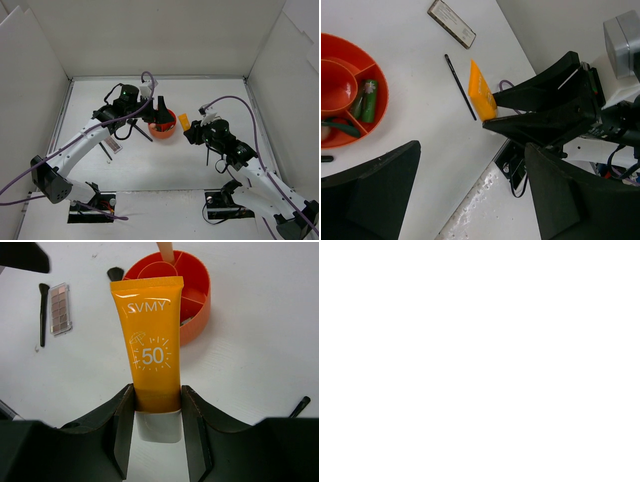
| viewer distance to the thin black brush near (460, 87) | 47.8cm |
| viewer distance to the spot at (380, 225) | 9.1cm |
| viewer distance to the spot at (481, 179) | 49.6cm |
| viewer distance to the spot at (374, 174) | 8.6cm |
